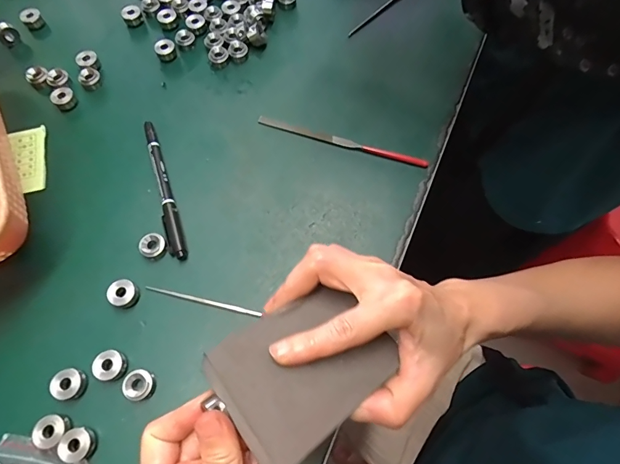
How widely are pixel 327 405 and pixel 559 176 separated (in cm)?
33.5

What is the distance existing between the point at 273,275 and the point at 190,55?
0.824 ft

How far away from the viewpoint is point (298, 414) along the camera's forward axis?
19.4 cm

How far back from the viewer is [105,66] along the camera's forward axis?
0.400 m

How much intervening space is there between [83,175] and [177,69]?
0.457ft

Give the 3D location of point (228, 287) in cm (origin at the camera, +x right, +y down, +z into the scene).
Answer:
(-6.2, 4.3, 30.4)

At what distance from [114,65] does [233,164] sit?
0.584 feet

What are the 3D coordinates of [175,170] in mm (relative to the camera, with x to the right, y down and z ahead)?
(-116, -53, 342)

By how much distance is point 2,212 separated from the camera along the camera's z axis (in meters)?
0.253

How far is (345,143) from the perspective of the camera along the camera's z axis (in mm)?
352

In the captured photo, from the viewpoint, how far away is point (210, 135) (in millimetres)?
357

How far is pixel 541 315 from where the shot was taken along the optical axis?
0.878 ft

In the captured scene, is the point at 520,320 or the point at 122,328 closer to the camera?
the point at 520,320

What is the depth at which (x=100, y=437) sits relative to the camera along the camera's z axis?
26.4 cm

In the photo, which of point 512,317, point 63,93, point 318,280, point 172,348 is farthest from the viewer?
point 63,93

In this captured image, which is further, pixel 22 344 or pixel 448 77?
pixel 448 77

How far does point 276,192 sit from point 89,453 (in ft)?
0.742

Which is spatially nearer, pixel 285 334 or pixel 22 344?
pixel 285 334

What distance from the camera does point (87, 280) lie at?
1.015ft

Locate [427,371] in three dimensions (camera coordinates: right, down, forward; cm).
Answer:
(6.5, 7.7, 21.8)

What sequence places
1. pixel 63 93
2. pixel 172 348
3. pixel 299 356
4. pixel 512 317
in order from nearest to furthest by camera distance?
pixel 299 356 → pixel 512 317 → pixel 172 348 → pixel 63 93

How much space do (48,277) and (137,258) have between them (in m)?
0.070

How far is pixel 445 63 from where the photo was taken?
40.1cm
